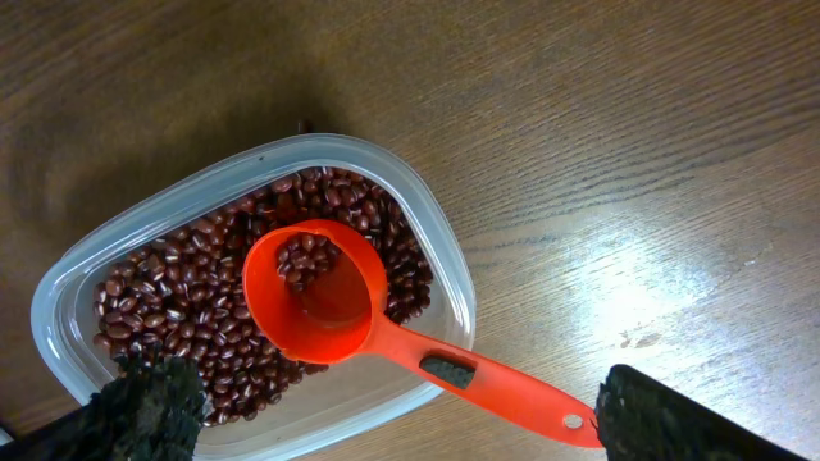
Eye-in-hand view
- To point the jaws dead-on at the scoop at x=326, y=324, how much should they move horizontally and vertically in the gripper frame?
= 3.6 cm to the left, 4.4 cm down
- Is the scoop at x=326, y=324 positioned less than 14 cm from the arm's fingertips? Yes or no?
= yes
